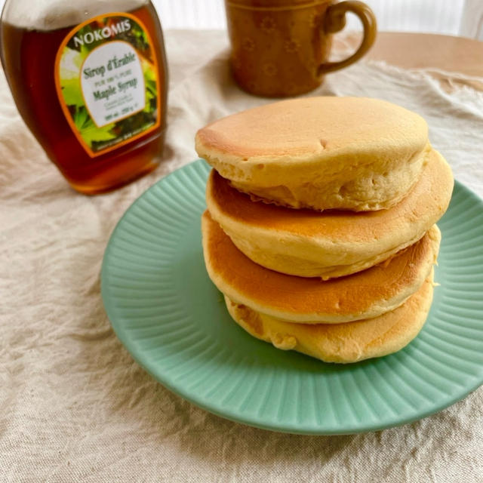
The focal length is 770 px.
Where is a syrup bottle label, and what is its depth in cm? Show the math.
Position in the image: (109, 82)
Endpoints: (107, 14), (109, 150)
Apparent span = sqrt((109 - 107)^2 + (150 - 14)^2) = 136 px
Actual span ≈ 7.3 cm
Distance = focal length * actual span / apparent span = 770 * 7.3 / 136 = 41.3 cm
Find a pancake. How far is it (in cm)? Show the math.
Position in the image: (328, 228)
Endpoints: (229, 235), (444, 212)
Apparent span = sqrt((444 - 229)^2 + (235 - 212)^2) = 216 px
Actual span ≈ 8.3 cm
Distance = focal length * actual span / apparent span = 770 * 8.3 / 216 = 29.6 cm
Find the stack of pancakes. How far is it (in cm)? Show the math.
Position in the image: (325, 224)
Endpoints: (291, 99), (364, 358)
Apparent span = sqrt((364 - 291)^2 + (358 - 99)^2) = 269 px
Actual span ≈ 10.4 cm
Distance = focal length * actual span / apparent span = 770 * 10.4 / 269 = 29.8 cm
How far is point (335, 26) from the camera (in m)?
0.482
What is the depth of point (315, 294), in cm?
29.7
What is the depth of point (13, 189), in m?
0.451
